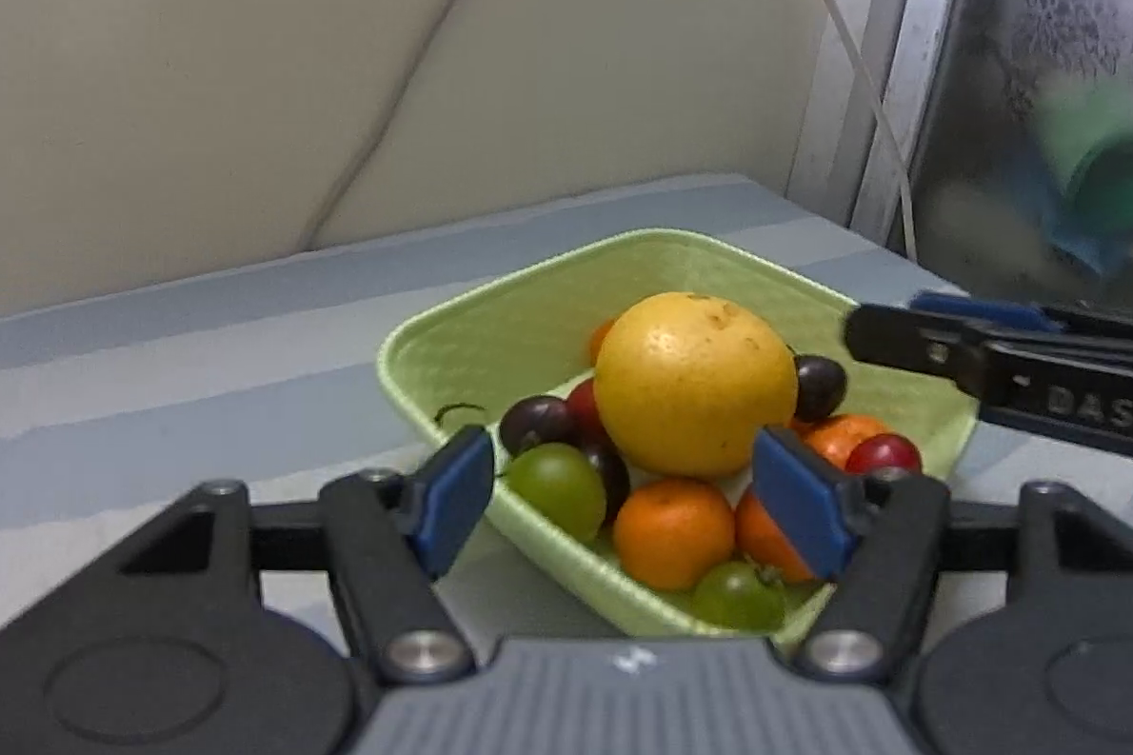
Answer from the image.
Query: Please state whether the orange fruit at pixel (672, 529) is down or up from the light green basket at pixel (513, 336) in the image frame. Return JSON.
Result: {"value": "down"}
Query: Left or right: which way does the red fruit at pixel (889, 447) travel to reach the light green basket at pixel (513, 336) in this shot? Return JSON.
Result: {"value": "left"}
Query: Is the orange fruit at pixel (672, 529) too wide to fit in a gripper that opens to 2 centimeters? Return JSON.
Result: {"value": true}
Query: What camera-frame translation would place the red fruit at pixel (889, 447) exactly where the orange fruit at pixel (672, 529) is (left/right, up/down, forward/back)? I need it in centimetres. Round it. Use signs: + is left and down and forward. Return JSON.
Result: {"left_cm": 7, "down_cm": 2, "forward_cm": -1}
